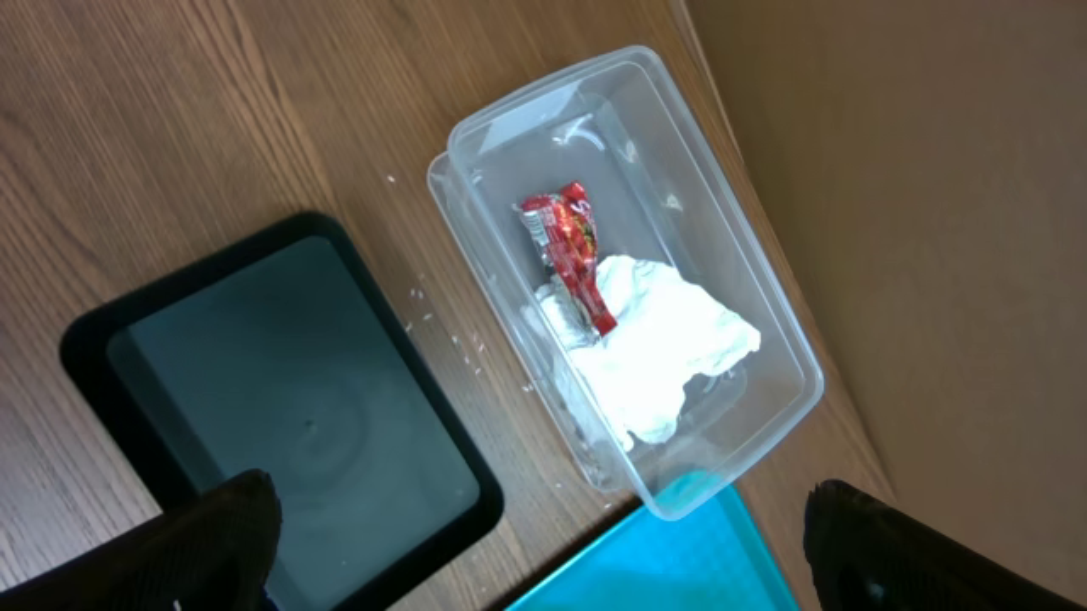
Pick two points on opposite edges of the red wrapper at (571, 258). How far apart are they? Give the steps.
Actual size ≈ 12.3 cm
Opposite edges: (549, 194), (596, 330)
Size in pixels = √((596 - 549)² + (330 - 194)²) = 144 px
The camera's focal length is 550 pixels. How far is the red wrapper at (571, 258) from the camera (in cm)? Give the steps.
Depth = focal length × actual size / size in pixels = 550 × 12.3 / 144 = 47.0 cm
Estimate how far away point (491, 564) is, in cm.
44.9
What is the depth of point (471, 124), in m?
0.364
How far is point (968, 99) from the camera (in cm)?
37.9
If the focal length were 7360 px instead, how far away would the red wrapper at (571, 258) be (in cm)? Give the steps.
Depth = focal length × actual size / size in pixels = 7360 × 12.3 / 144 = 628.7 cm
